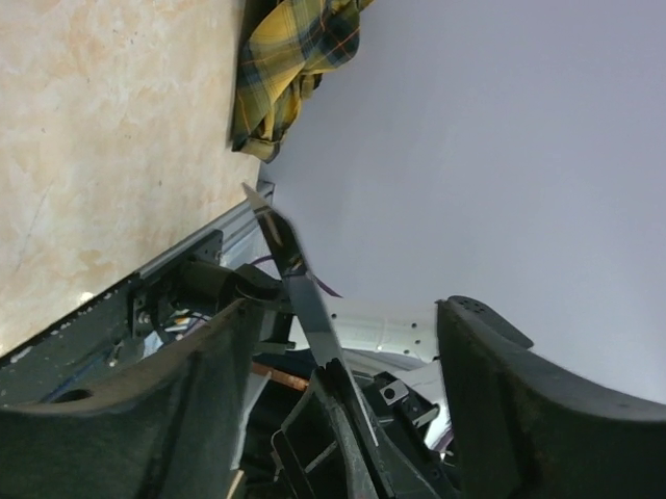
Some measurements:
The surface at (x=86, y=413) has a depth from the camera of 5.5 cm.
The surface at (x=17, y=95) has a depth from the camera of 26.7 cm.
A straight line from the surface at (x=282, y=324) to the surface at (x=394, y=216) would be 36.4 cm long.
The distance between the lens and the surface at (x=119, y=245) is 41.6 cm.
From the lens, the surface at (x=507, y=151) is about 70.3 cm away.
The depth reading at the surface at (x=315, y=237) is 84.6 cm.
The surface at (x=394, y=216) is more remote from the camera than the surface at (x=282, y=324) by 29.2 cm.
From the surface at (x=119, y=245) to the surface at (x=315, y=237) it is 46.0 cm.
